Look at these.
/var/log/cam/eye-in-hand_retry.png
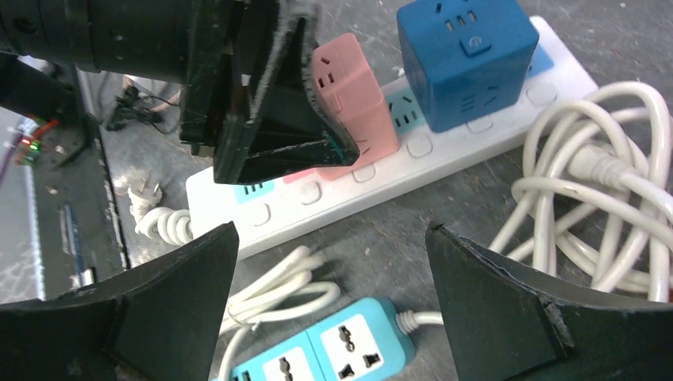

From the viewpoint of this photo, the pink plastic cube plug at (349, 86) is 7.6 inches away.
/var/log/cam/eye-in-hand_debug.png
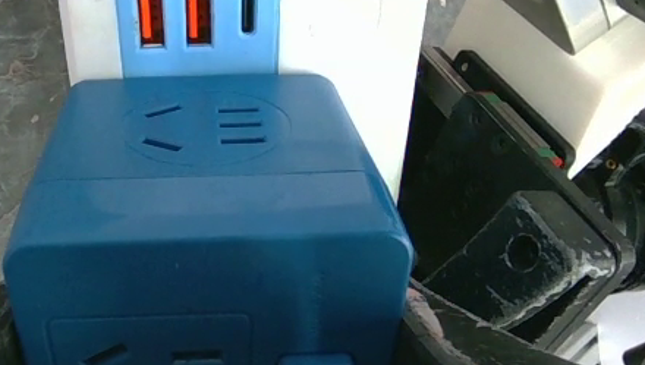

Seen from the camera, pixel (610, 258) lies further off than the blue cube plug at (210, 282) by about 1.9 inches.
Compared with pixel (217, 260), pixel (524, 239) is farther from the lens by 2.2 inches.
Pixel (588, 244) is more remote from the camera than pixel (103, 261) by 2.1 inches.
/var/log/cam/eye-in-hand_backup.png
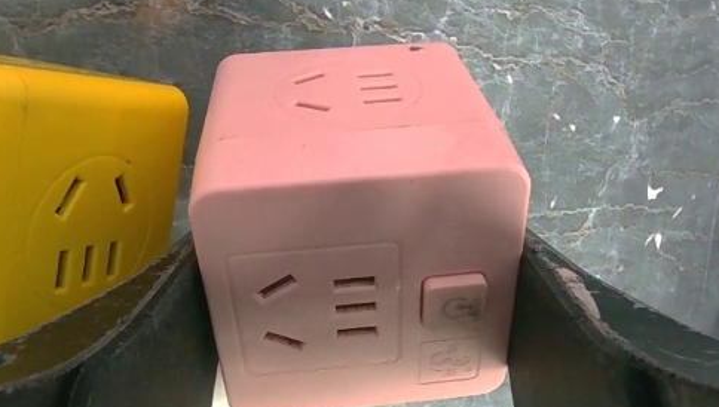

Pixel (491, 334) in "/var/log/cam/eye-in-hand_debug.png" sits 3.9 inches from the camera.
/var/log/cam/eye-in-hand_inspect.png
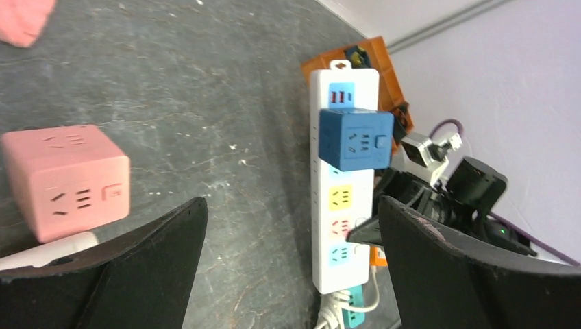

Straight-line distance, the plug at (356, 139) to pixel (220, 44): 9.8 inches.
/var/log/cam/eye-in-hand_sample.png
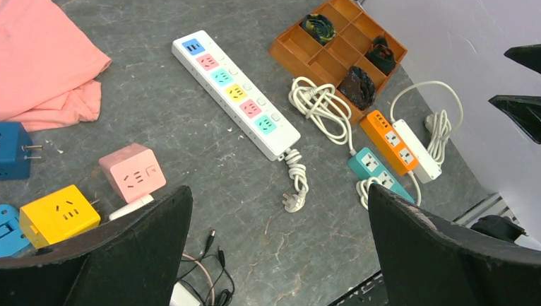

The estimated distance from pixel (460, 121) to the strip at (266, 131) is 22.6 inches.
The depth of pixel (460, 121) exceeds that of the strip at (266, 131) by 9.1 inches.
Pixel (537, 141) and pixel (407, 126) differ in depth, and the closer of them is pixel (537, 141).
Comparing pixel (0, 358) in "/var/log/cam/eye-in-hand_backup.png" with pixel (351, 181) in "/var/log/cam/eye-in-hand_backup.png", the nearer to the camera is pixel (0, 358) in "/var/log/cam/eye-in-hand_backup.png".
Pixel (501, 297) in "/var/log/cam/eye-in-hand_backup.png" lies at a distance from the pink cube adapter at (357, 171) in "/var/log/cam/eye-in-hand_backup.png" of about 1.5 inches.
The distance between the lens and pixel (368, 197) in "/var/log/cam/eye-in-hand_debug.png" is 3.9 inches.
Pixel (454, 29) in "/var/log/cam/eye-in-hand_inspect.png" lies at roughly 31.8 inches from the camera.
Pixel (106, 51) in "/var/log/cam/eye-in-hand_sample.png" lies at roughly 22.0 inches from the camera.
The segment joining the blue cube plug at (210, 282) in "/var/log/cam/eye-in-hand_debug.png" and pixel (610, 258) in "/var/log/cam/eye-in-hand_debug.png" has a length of 3.5 inches.
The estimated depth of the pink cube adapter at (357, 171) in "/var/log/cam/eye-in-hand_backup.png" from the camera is 4.3 inches.
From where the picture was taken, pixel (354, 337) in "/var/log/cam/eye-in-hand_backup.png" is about 4.9 inches away.
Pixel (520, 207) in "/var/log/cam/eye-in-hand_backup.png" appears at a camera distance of 4.5 inches.
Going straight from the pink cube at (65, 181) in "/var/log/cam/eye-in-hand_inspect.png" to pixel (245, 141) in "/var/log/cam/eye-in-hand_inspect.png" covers 9.4 inches.
